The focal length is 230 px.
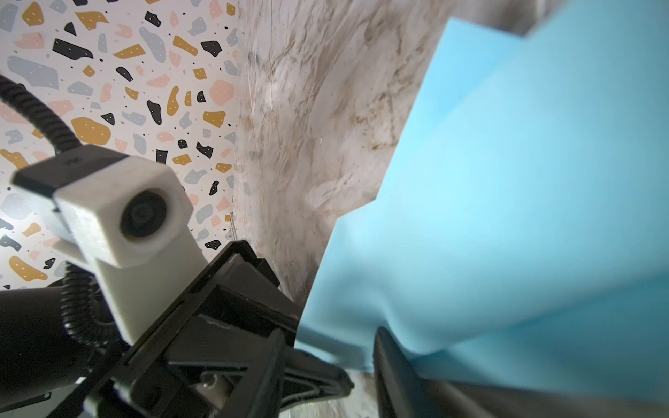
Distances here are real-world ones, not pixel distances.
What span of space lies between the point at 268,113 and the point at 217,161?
450 mm

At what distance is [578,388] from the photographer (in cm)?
4.4

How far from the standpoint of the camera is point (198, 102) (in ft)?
1.94

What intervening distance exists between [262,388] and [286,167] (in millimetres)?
167

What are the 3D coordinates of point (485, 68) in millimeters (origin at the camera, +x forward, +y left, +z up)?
(56, -37, 31)

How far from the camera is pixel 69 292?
114 millimetres

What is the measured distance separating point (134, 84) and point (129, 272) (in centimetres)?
63.0

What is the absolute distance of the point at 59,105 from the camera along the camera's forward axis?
19.52 inches

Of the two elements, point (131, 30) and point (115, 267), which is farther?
point (131, 30)

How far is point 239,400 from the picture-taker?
0.202 ft

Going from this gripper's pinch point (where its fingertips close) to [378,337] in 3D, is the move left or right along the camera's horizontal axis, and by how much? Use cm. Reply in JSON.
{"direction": "right", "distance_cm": 1.9}

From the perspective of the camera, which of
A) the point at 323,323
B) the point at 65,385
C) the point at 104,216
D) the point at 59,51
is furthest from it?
the point at 59,51

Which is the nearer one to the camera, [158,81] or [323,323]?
[323,323]

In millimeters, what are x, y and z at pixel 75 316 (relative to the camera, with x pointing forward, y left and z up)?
(117, 127, -51)

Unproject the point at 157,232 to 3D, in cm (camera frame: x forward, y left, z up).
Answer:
(9.9, 7.3, -1.0)

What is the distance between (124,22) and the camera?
49.5 cm

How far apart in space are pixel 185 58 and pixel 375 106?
25.42 inches

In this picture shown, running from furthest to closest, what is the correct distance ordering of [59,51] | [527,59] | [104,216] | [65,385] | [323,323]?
1. [59,51]
2. [65,385]
3. [323,323]
4. [104,216]
5. [527,59]

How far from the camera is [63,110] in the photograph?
1.643 ft

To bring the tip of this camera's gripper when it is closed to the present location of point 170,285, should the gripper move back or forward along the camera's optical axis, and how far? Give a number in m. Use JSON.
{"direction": "forward", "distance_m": 0.030}

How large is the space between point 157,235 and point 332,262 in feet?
0.24

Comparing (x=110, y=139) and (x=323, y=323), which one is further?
(x=110, y=139)

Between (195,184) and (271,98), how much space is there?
0.50m

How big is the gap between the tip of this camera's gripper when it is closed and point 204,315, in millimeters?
66

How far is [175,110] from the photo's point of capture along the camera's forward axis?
0.58 m

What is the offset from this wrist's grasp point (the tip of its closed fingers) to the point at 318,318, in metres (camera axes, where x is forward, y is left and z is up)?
(0.015, 0.004, 0.002)

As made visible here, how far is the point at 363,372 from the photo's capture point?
10.9cm
